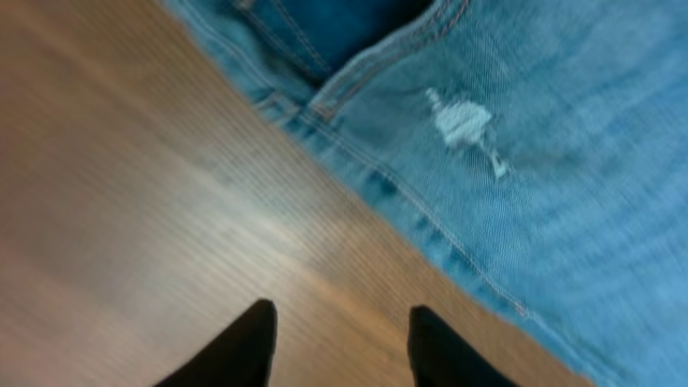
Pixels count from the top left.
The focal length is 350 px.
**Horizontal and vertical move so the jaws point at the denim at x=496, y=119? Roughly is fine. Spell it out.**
Right by six centimetres, then up by four centimetres.

